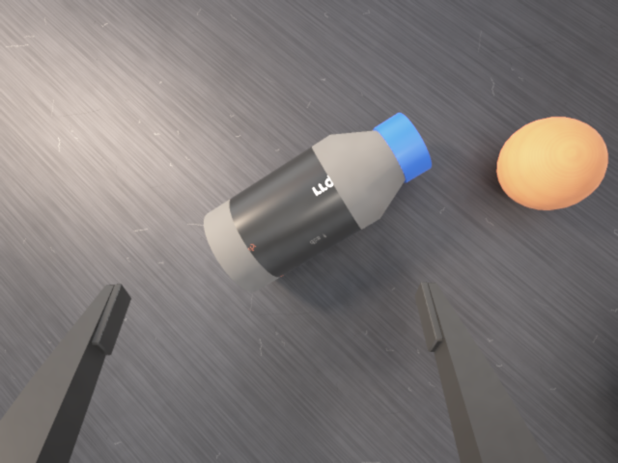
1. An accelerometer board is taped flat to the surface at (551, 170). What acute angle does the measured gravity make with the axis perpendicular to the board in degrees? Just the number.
25
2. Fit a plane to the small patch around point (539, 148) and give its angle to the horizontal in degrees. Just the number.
35
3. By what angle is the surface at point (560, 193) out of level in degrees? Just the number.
48
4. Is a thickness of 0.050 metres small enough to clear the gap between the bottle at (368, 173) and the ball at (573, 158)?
no
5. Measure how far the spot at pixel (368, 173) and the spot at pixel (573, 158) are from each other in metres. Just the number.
0.079
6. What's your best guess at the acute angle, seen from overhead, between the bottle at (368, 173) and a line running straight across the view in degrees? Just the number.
30
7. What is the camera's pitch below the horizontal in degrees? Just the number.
79
